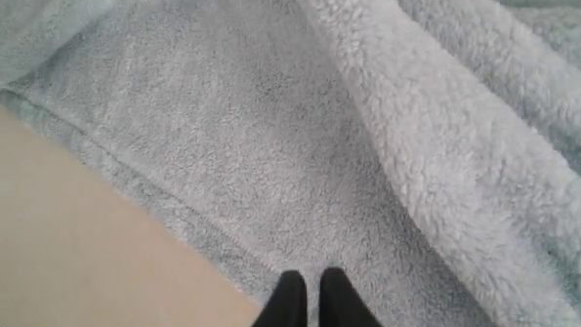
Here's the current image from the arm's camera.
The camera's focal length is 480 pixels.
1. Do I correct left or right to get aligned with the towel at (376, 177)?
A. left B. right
B. right
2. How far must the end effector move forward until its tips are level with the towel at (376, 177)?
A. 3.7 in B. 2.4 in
A. 3.7 in
